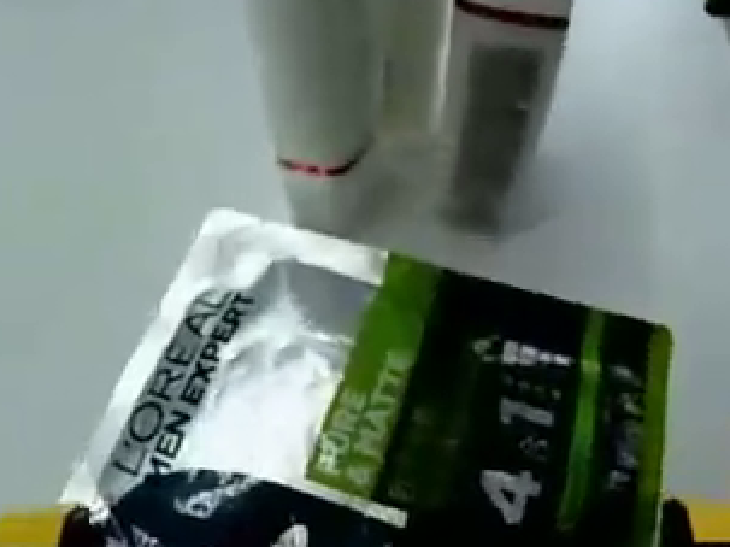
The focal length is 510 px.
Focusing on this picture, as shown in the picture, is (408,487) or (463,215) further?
(463,215)

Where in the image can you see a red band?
(514, 18)

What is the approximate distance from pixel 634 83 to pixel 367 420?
223 millimetres

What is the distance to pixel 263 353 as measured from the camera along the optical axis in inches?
5.64

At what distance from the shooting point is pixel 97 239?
17.4 cm

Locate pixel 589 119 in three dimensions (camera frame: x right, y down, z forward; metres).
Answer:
(0.102, -0.071, 0.210)

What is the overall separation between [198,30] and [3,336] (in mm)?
203

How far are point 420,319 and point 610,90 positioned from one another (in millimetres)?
169

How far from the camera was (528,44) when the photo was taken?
4.26 inches

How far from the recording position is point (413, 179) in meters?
0.183

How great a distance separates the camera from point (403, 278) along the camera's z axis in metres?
0.156

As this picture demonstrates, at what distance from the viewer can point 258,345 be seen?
5.69 inches

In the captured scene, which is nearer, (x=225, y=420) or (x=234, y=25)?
(x=225, y=420)

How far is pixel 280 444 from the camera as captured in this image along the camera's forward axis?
127 millimetres

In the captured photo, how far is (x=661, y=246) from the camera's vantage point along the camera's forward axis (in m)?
0.168

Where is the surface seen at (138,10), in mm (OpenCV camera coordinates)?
(-154, -181, 291)

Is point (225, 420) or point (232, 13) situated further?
point (232, 13)
